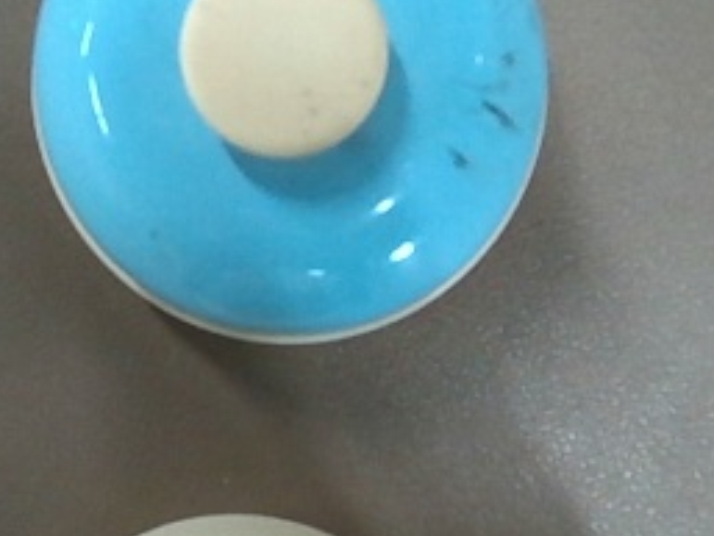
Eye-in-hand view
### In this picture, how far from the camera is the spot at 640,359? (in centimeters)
approximately 14.5 cm

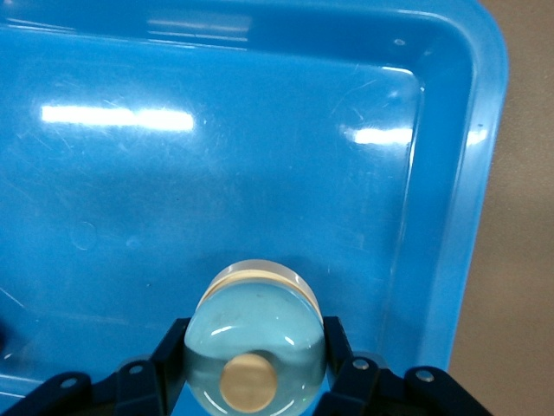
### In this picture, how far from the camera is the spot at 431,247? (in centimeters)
approximately 14.8 cm

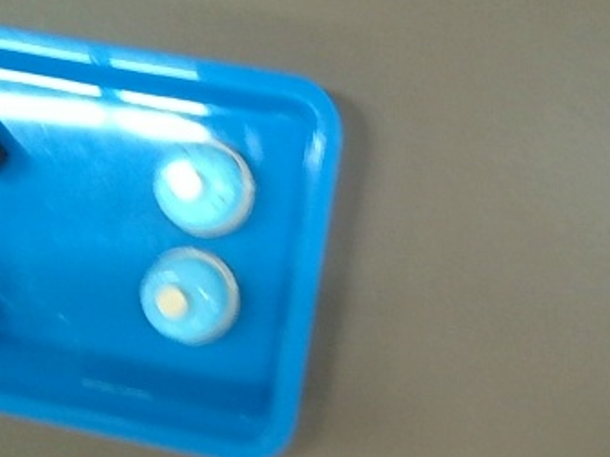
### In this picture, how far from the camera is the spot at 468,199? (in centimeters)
approximately 46.9 cm

